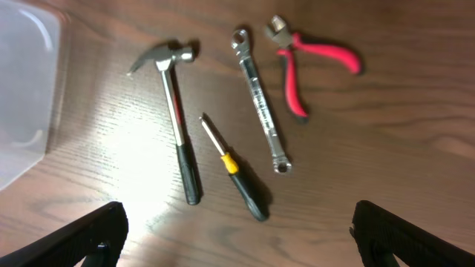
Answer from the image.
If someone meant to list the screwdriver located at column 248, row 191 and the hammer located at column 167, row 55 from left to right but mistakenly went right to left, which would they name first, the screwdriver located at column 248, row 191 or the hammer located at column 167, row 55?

the screwdriver

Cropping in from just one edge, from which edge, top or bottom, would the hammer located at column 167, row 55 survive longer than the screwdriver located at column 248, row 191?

bottom

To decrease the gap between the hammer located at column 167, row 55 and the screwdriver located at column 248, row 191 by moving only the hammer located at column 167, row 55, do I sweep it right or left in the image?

right

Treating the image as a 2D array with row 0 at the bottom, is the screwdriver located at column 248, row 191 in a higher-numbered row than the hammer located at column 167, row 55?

no

